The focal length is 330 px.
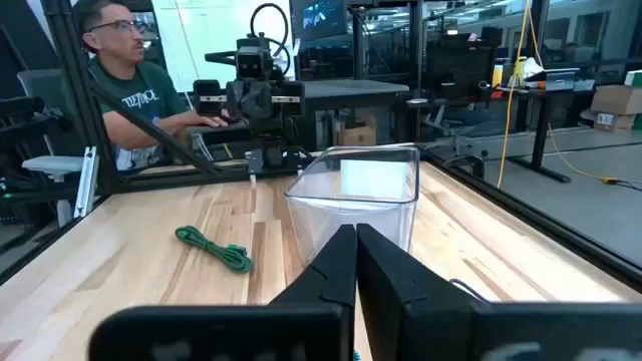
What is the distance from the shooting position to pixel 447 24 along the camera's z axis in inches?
134.62

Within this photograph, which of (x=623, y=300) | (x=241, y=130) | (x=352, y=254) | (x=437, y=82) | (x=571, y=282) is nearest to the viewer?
(x=352, y=254)

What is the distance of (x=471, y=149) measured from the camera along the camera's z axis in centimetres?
350.3

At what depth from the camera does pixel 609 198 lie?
244.3 cm

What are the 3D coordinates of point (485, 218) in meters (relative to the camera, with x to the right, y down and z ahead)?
(0.248, 0.059, 0.509)

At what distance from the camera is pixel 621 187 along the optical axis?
2615mm

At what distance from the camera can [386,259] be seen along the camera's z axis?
7.7cm

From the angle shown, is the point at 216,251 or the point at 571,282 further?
the point at 216,251

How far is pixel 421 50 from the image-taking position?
344.4 centimetres

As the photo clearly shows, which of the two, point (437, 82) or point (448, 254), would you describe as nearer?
point (448, 254)

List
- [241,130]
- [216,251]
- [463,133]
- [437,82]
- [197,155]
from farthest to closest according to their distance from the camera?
[463,133], [437,82], [241,130], [197,155], [216,251]

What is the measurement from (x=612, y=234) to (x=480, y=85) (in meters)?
1.251

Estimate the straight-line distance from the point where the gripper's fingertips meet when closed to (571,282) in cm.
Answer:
37.4

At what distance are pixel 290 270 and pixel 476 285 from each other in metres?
0.221

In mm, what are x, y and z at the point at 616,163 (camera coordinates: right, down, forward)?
(2777, -157, 3088)

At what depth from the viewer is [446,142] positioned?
3.578 m

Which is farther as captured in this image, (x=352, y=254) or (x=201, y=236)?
(x=201, y=236)

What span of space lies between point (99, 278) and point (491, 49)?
256.6cm

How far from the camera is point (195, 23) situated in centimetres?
265.8

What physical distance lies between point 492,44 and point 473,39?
0.143 meters

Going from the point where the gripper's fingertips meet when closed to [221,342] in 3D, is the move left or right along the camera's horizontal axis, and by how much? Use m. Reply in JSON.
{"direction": "left", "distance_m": 0.022}

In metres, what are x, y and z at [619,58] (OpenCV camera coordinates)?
(3.847, -1.604, 4.241)

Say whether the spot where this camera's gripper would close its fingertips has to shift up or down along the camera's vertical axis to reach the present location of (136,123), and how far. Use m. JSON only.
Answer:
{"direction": "up", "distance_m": 0.134}

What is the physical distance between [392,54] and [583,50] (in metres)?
2.706

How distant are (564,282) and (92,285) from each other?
1.841ft

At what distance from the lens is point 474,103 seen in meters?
2.407

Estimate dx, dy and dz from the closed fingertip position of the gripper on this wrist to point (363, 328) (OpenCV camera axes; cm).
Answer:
(2.4, 12.5, 20.4)
